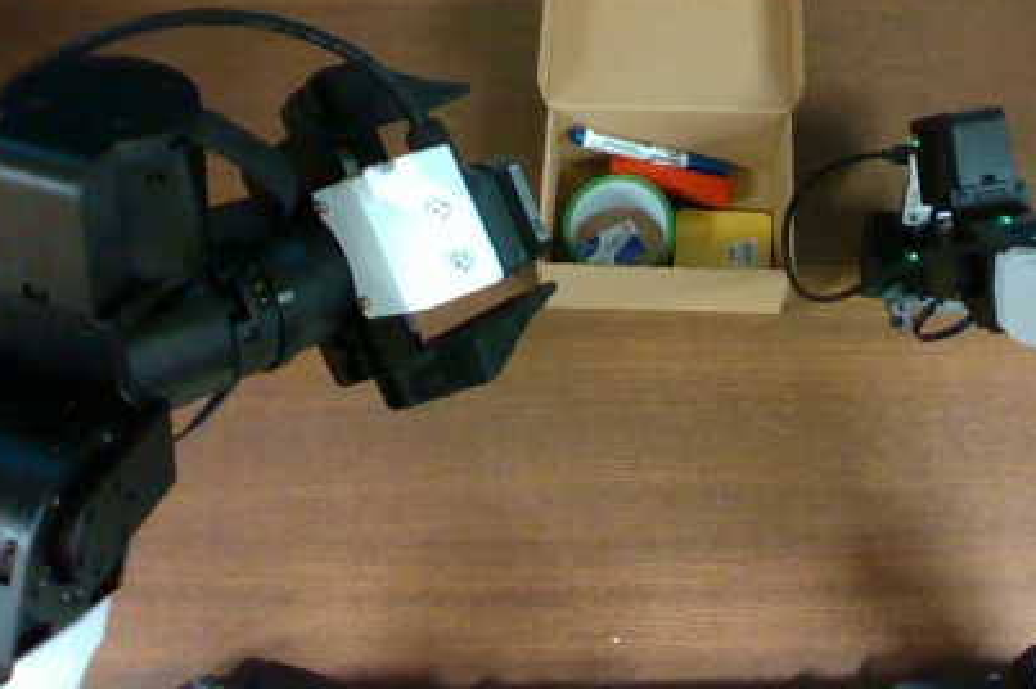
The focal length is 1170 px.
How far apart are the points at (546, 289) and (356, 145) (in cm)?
11.6
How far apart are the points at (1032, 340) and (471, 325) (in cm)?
31.4
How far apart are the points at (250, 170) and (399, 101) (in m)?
0.07
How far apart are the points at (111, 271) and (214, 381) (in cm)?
7.3
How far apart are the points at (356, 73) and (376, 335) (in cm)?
10.5
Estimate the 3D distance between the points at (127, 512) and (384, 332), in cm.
12.3
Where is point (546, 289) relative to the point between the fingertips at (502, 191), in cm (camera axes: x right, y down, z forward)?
2.1, 4.4, -1.1
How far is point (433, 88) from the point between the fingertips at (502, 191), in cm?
6.0
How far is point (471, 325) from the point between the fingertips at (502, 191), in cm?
6.3
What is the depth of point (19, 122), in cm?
34.7
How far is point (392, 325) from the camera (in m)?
0.45
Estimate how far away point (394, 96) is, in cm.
48.4
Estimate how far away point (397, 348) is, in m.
0.46
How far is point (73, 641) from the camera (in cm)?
35.7
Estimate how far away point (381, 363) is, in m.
0.47
